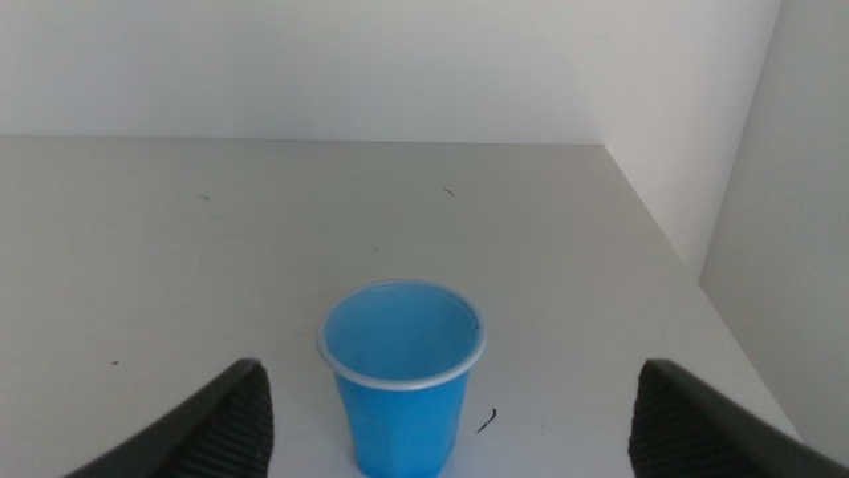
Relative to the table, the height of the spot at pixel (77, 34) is 9.9 centimetres.
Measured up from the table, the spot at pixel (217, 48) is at 9.0 centimetres.
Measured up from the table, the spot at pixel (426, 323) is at 5.9 centimetres.
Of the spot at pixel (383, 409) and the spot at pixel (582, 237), the spot at pixel (582, 237) is lower.
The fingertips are 15.3 centimetres off the table.
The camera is 24.1 centimetres above the table.
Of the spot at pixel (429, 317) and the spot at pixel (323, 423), the spot at pixel (429, 317) is higher.
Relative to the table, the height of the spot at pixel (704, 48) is 10.6 centimetres.
